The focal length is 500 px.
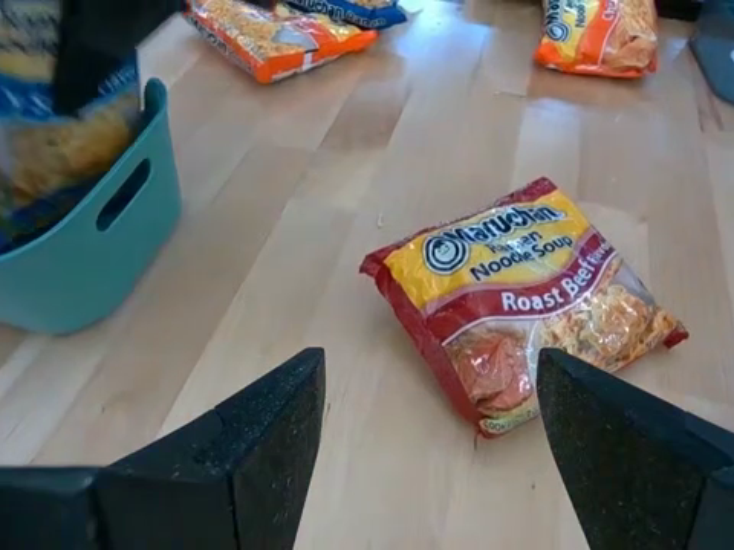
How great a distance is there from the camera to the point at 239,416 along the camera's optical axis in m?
0.073

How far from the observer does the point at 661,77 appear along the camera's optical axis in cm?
44.0

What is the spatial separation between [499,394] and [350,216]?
15.7 centimetres

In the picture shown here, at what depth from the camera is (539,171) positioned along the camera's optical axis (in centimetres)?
35.9

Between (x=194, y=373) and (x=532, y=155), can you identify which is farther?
(x=532, y=155)

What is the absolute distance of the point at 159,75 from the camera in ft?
1.382

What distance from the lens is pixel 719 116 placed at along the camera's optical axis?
0.404 m

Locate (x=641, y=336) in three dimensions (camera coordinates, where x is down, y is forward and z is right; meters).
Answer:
(0.032, 0.246, 0.140)

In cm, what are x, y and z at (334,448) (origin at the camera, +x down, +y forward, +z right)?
(8.3, 23.7, -1.6)

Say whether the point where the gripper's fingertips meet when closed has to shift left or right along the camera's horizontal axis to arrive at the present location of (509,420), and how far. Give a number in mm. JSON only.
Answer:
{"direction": "right", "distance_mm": 51}

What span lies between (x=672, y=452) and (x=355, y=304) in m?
0.230

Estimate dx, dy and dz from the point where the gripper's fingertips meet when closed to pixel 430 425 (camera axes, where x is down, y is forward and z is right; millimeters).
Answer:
(55, 135, 18)

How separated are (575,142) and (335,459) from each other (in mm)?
298

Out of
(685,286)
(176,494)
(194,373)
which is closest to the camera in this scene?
(176,494)

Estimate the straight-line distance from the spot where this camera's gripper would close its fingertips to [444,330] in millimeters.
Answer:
131

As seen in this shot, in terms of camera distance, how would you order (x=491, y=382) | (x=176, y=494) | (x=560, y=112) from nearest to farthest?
(x=176, y=494) < (x=491, y=382) < (x=560, y=112)

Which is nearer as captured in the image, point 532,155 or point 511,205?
point 511,205

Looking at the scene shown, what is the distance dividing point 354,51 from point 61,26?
28.0 centimetres

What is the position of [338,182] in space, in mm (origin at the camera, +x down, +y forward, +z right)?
(-64, 347, -19)

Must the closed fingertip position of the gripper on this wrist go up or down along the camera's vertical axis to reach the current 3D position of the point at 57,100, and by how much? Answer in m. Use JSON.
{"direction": "up", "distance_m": 0.100}

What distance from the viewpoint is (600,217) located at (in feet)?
1.087

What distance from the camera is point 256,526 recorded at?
0.219ft

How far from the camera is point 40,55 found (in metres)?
0.216

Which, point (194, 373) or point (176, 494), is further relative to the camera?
point (194, 373)

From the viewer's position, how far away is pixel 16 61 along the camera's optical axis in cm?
21.1

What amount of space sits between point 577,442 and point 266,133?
0.342 meters

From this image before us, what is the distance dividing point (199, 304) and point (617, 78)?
0.403 metres
